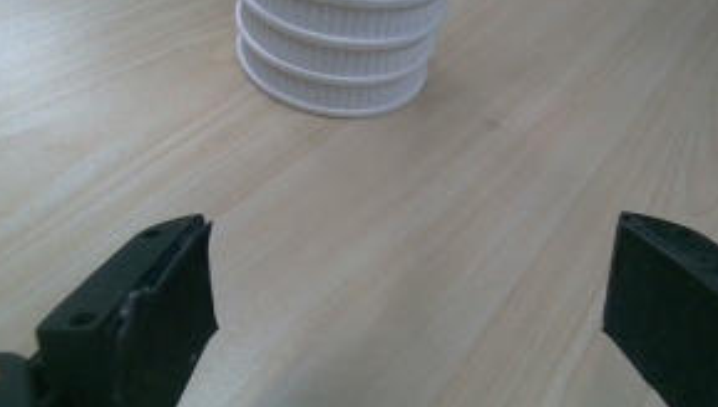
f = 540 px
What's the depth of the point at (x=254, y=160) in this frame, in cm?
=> 18.5 cm
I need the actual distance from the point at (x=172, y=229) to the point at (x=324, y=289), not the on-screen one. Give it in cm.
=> 7.3 cm
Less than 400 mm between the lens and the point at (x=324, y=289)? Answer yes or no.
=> yes
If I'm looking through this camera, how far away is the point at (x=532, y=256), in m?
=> 0.177 m
